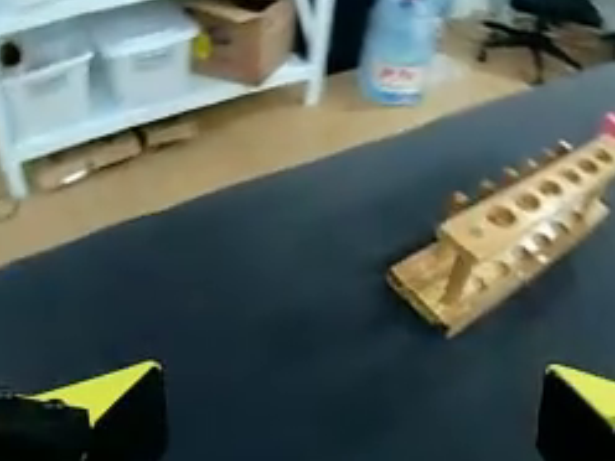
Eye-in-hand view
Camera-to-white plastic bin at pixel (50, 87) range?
1.323 m

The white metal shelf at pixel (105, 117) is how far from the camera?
1.502 m

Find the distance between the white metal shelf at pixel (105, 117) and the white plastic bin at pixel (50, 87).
0.218 m

